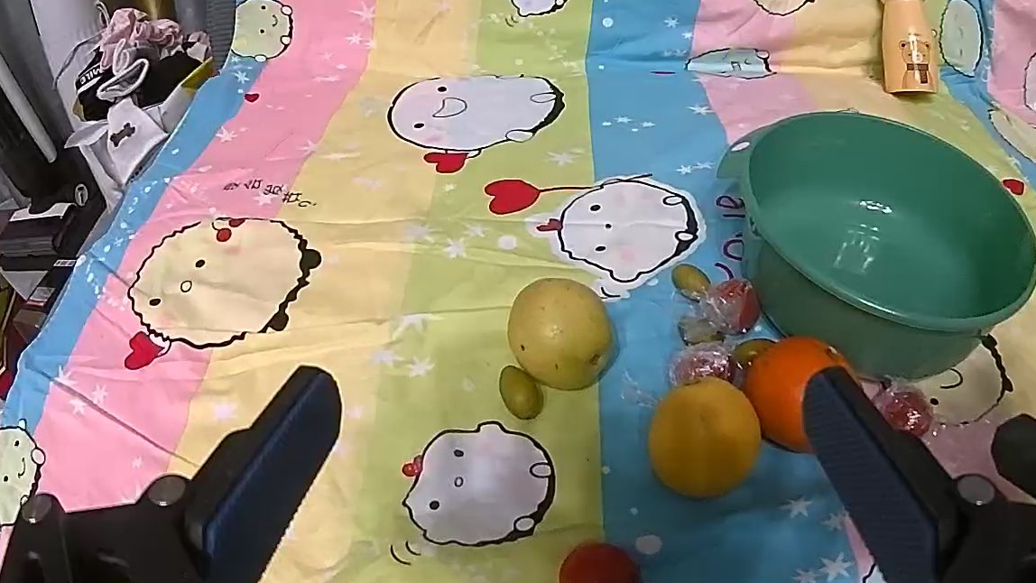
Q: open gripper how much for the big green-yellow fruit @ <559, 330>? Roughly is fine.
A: 53 mm
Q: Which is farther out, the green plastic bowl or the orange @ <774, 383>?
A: the green plastic bowl
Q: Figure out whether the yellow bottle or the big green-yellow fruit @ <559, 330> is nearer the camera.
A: the big green-yellow fruit
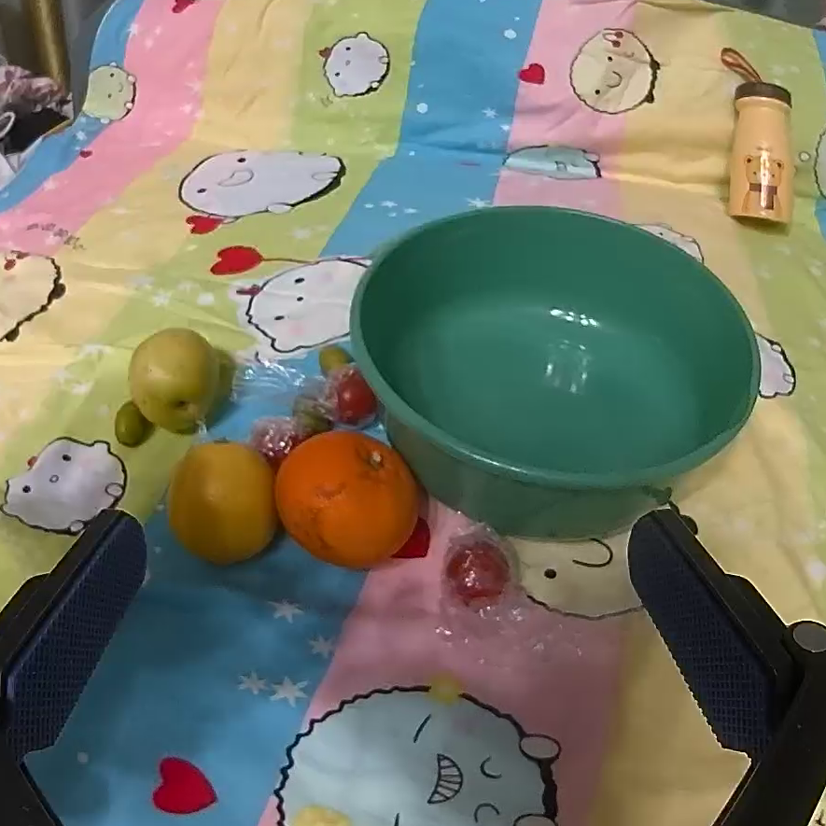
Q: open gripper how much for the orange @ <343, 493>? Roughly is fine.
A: 62 mm
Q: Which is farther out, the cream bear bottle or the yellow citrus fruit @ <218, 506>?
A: the cream bear bottle
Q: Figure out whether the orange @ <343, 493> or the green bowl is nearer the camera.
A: the orange
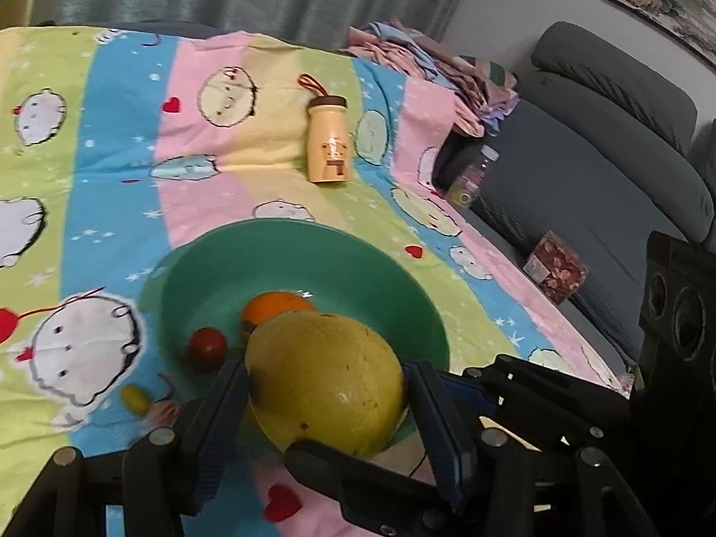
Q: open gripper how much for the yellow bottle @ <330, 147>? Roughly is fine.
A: 67 mm
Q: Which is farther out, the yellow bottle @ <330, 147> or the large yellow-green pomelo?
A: the yellow bottle
